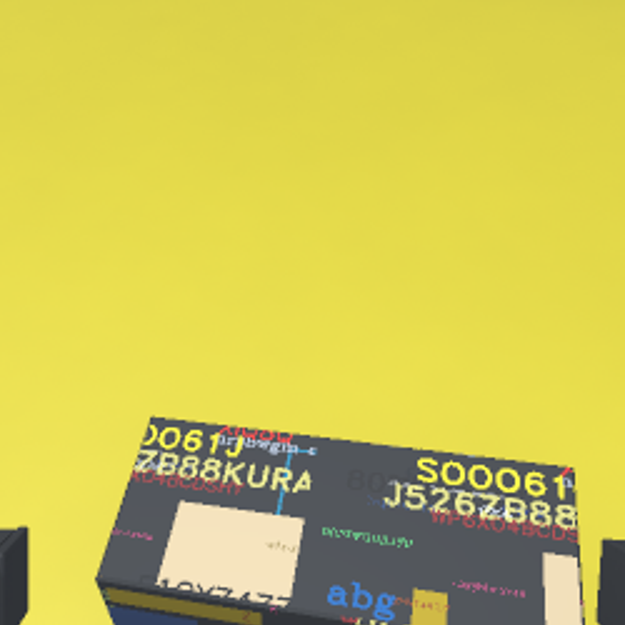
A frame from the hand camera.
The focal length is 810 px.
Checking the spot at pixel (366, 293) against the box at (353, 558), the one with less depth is the box at (353, 558).
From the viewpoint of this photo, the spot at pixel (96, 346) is 26.2 cm away.
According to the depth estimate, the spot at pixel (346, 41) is 40.7 cm from the camera.
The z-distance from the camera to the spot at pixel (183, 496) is 18.6 cm.
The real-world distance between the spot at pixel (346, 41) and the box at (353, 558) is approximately 29.4 cm.
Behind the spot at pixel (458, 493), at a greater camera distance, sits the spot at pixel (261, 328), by 8.0 cm.
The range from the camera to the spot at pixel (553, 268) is 28.9 cm.
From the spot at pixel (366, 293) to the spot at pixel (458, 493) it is 10.5 cm.
